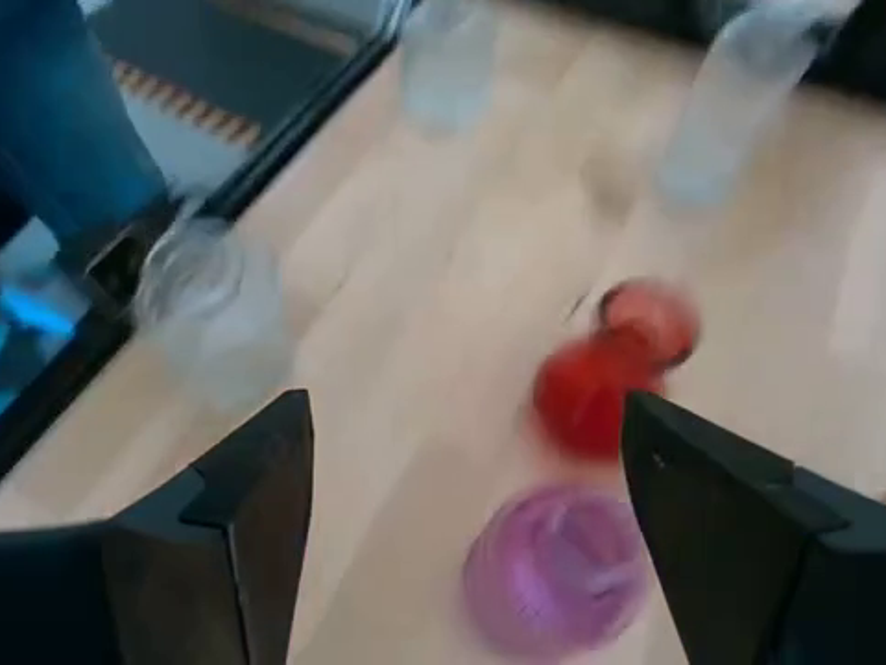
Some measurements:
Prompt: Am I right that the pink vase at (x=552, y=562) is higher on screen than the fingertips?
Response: No

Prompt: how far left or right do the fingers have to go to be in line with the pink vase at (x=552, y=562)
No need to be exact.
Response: Right by 4 cm

